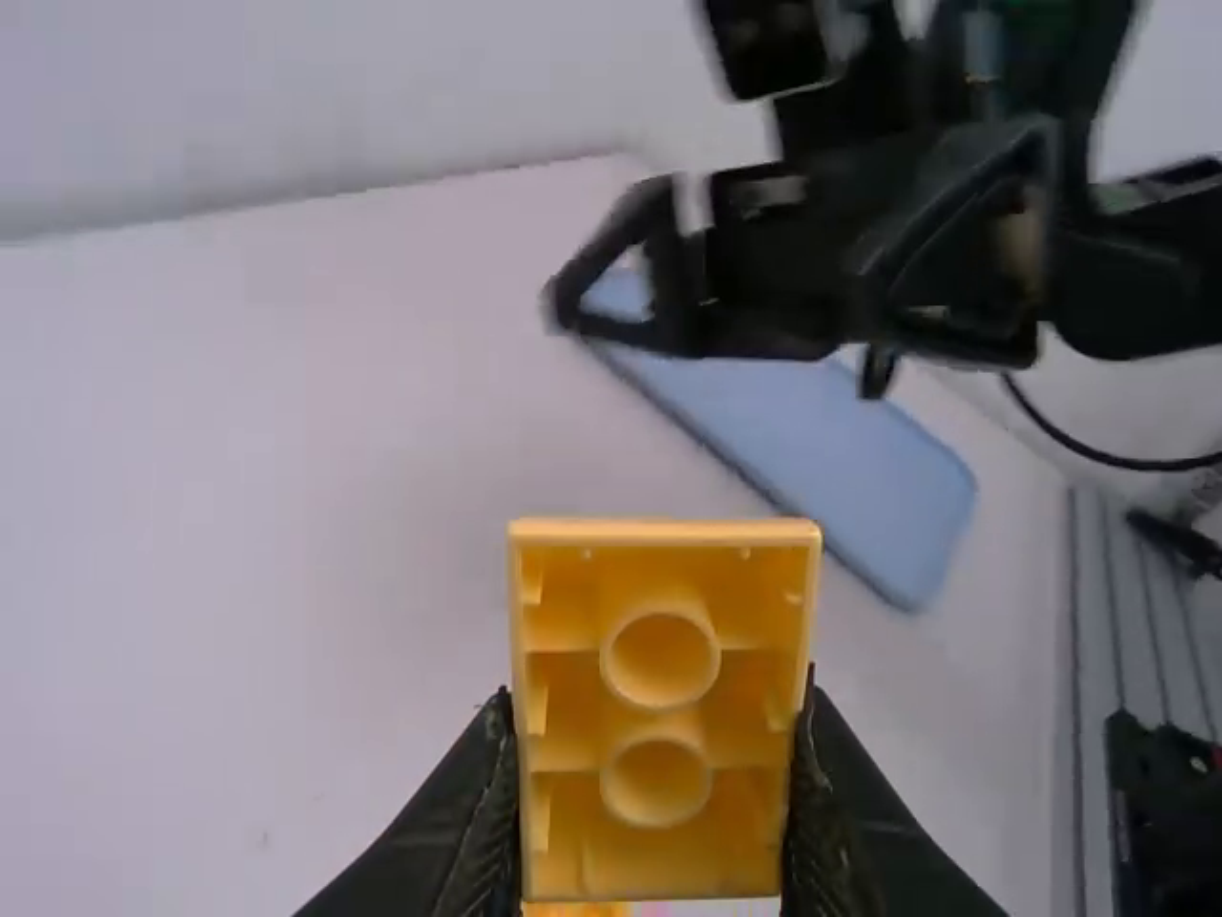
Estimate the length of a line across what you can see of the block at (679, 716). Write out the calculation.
Real size ~ 3.2 cm
Edges: (514, 716), (804, 716)
Size in the image = 804 - 514 = 290 px
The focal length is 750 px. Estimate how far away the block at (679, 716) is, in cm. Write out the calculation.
Distance from the camera = focal length * real size / size in the image = 750 * 3.2 / 290 = 8.3 cm
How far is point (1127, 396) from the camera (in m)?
0.761
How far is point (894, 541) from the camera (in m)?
0.587
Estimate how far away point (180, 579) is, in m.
0.311
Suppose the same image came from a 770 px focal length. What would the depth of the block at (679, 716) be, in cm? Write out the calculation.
Distance from the camera = focal length * real size / size in the image = 770 * 3.2 / 290 = 8.5 cm
